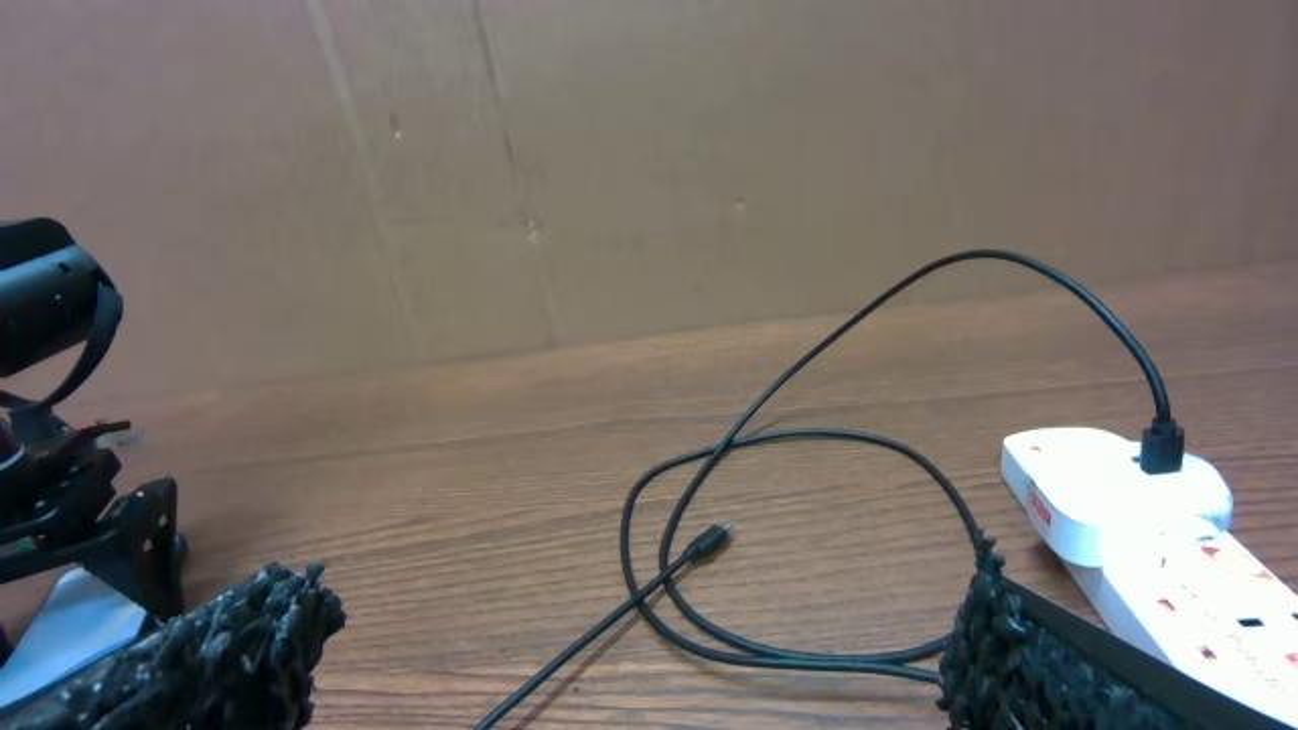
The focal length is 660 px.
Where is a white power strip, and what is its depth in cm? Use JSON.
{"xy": [1191, 601], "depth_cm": 25.4}
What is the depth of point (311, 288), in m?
0.659
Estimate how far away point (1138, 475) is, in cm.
27.5
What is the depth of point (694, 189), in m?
0.579
